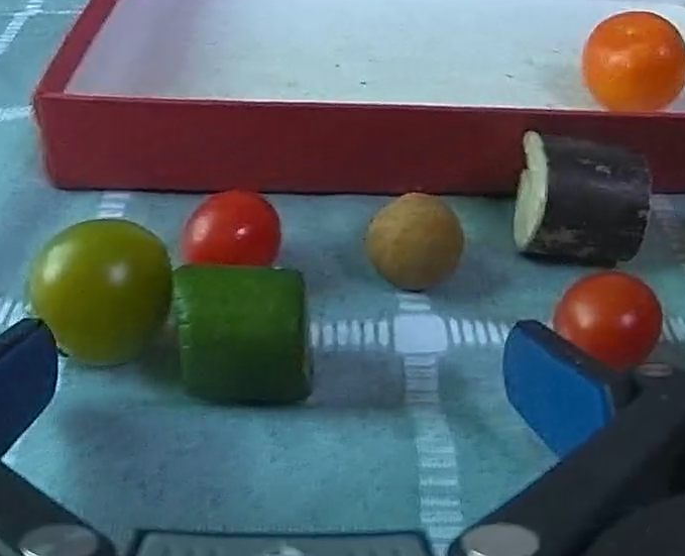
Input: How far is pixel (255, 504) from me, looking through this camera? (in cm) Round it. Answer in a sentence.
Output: Relative to the camera, pixel (255, 504) sits at a depth of 15 cm.
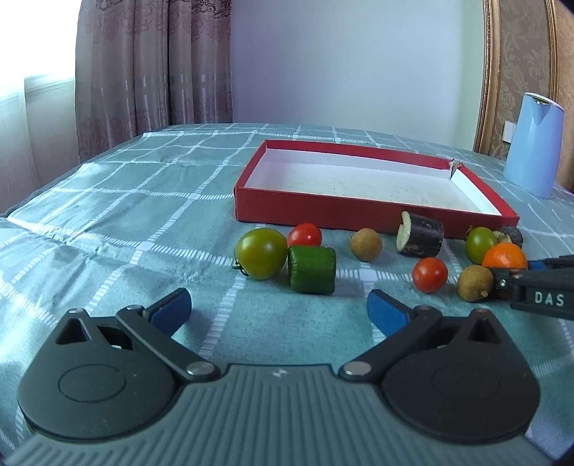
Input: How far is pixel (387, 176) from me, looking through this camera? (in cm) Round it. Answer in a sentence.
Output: Relative to the camera, pixel (387, 176) sits at a depth of 37 cm.
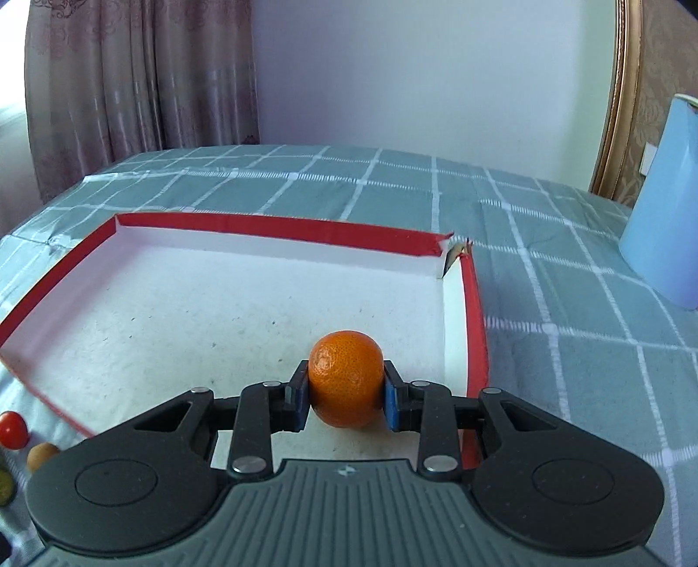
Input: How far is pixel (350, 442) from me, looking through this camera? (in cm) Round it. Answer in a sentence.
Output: Relative to the camera, pixel (350, 442) sits at a depth of 15 cm.
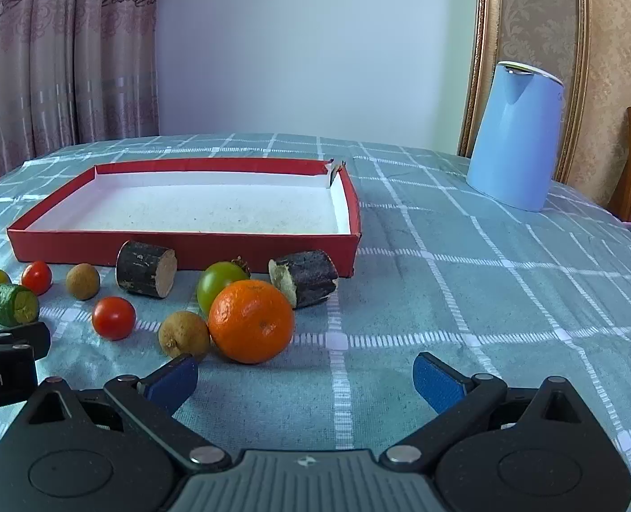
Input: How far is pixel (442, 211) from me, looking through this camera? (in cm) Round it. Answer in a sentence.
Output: Relative to the camera, pixel (442, 211) sits at a depth of 39 cm.
